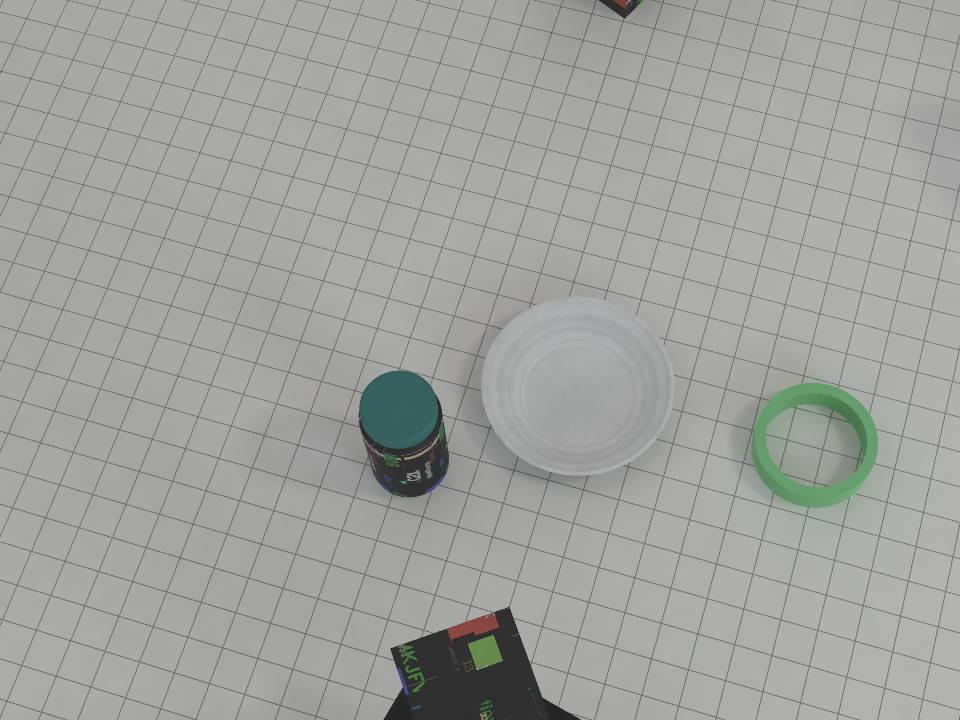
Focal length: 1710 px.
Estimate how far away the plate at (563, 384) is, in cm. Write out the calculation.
Real span ≈ 14.7 cm
Endpoints: (482, 380), (674, 391)
Apparent span = √((674 − 482)² + (391 − 380)²) = 192 px
Depth = focal length × real span ÷ apparent span = 1710 × 14.7 ÷ 192 = 130.9 cm
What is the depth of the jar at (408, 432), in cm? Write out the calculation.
Real span ≈ 5.8 cm
Endpoints: (365, 443), (443, 424)
Apparent span = √((443 − 365)² + (443 − 424)²) = 80 px
Depth = focal length × real span ÷ apparent span = 1710 × 5.8 ÷ 80 = 124.0 cm
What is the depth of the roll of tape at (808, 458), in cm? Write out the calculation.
Real span ≈ 9.6 cm
Endpoints: (791, 502), (837, 388)
Apparent span = √((837 − 791)² + (502 − 388)²) = 123 px
Depth = focal length × real span ÷ apparent span = 1710 × 9.6 ÷ 123 = 133.5 cm
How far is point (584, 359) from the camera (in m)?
1.34
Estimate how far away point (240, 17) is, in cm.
148.6
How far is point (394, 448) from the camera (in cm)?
121.1
